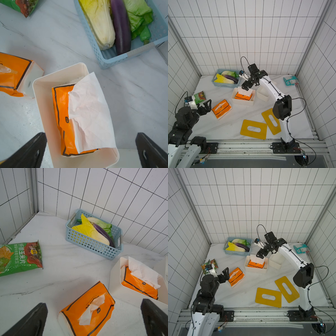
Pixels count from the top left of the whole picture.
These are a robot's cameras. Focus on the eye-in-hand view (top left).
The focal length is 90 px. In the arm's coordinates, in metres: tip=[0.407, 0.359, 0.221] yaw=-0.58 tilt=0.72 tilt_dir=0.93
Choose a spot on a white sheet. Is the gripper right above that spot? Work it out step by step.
White sheet: pixel (89, 110)
Spot straight below the gripper: (89, 123)
Gap right in the picture ≈ 0.000 m
Gap up in the picture ≈ 0.024 m
Picture right, in the arm's axes = (cos(yaw), sin(yaw)) = (cos(-0.58), sin(-0.58)) = (0.836, -0.548)
Picture up, in the arm's axes = (-sin(yaw), cos(yaw)) = (0.548, 0.836)
Move = gap right · picture right + gap up · picture up = 0.000 · (0.836, -0.548) + 0.024 · (0.548, 0.836) = (0.013, 0.020) m
Goal = tip + move = (0.407, 0.359) + (0.013, 0.020) = (0.420, 0.379) m
Distance to move = √(0.013² + 0.020²) = 0.024 m
Lined up (within 0.02 m)? 0.024 ≥ 0.02, so no
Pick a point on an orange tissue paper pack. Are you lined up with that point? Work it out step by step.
Orange tissue paper pack: pixel (62, 113)
Spot straight below the gripper: (89, 123)
Gap right in the picture ≈ -0.061 m
Gap up in the picture ≈ 0.017 m
Picture right, in the arm's axes = (cos(yaw), sin(yaw)) = (cos(-0.58), sin(-0.58)) = (0.836, -0.548)
Picture up, in the arm's axes = (-sin(yaw), cos(yaw)) = (0.548, 0.836)
Move = gap right · picture right + gap up · picture up = -0.061 · (0.836, -0.548) + 0.017 · (0.548, 0.836) = (-0.042, 0.048) m
Goal = tip + move = (0.407, 0.359) + (-0.042, 0.048) = (0.365, 0.407) m
Distance to move = √((-0.042)² + 0.048²) = 0.064 m
Lined up (within 0.02 m)? 0.064 ≥ 0.02, so no
